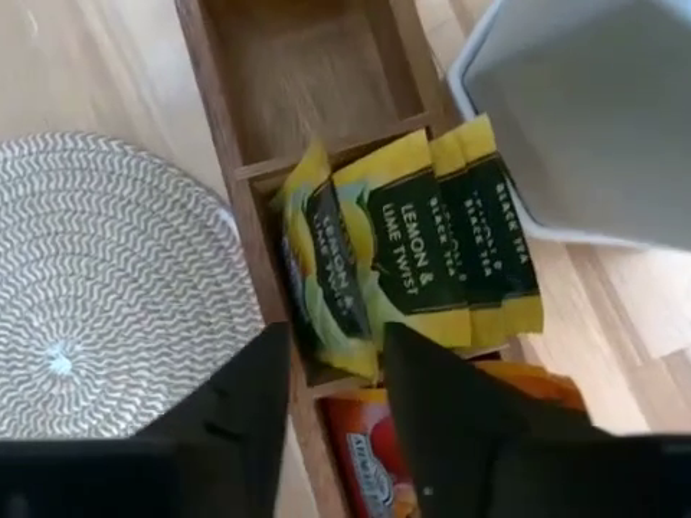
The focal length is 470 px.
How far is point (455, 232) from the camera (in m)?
0.134
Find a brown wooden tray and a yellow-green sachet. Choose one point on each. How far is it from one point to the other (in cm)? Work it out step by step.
Brown wooden tray: at (314, 66), depth ≈ 19.3 cm
Yellow-green sachet: at (314, 243), depth ≈ 14.2 cm
Difference across the image ≈ 7.5 cm
Depth difference = 19.3 − 14.2 = 5.1 cm
Distance = √(difference across the image² + depth difference²) = √(7.5² + 5.1²) = 9.1 cm
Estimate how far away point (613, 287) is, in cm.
18.6
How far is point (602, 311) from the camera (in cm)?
18.7
